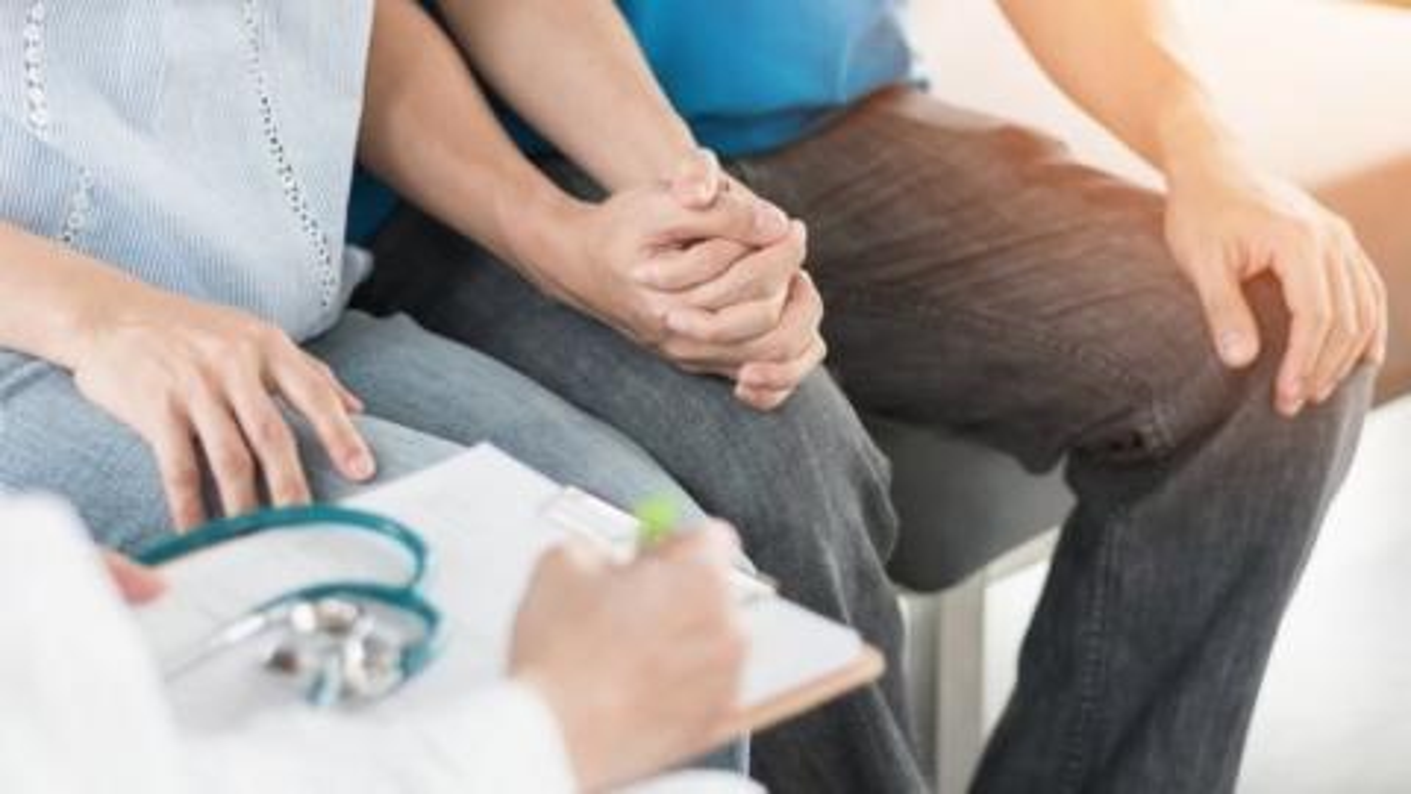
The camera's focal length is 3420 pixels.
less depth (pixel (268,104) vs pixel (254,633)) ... pixel (254,633)
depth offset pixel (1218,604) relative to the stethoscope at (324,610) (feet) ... 2
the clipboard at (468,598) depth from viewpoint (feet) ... 5
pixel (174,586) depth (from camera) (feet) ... 5
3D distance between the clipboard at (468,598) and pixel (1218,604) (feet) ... 2
